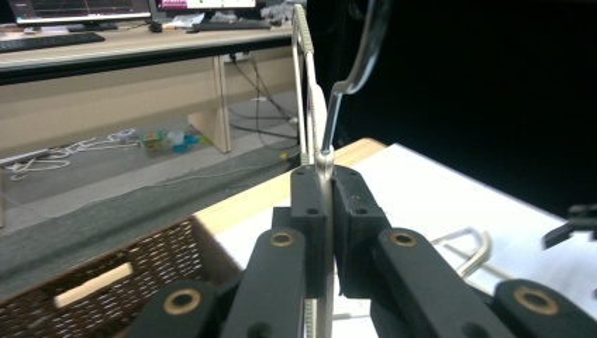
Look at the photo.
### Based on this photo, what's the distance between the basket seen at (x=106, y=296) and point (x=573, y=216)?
24.5 inches

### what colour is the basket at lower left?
The basket is dark brown.

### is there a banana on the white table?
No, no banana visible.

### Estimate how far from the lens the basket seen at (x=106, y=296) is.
14.6 inches

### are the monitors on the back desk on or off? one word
On

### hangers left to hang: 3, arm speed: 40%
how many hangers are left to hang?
There are 3 hangers left to hang.

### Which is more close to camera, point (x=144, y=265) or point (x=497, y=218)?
point (x=144, y=265)

